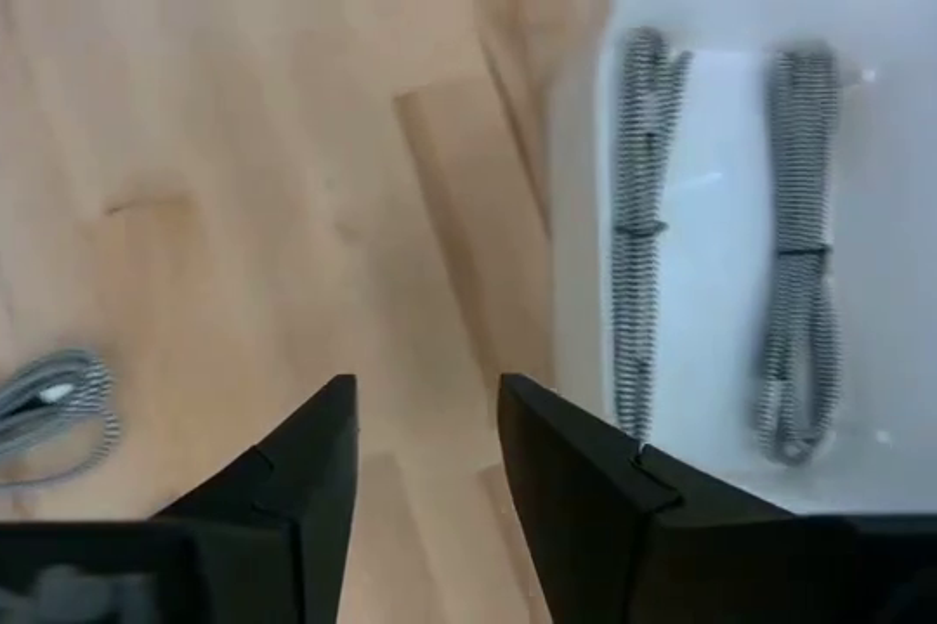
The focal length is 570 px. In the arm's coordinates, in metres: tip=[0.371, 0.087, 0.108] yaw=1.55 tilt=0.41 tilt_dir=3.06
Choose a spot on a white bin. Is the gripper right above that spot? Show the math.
White bin: at (873, 474)
Where the gripper would land: (409, 370)
Gap right in the image ≈ 0.171 m
Gap up in the image ≈ -0.037 m
Image right, in the arm's axes = (cos(yaw), sin(yaw)) = (cos(1.55), sin(1.55)) = (0.021, 1.000)
Image up, in the arm's axes = (-sin(yaw), cos(yaw)) = (-1.000, 0.021)
Move = gap right · image right + gap up · image up = 0.171 · (0.021, 1.000) + (-0.037) · (-1.000, 0.021) = (0.041, 0.170) m
New position = tip + move = (0.371, 0.087) + (0.041, 0.170) = (0.412, 0.257) m
Distance to move = √(0.041² + 0.170²) = 0.175 m
Lined up (within 0.02 m)? 0.175 ≥ 0.02, so no
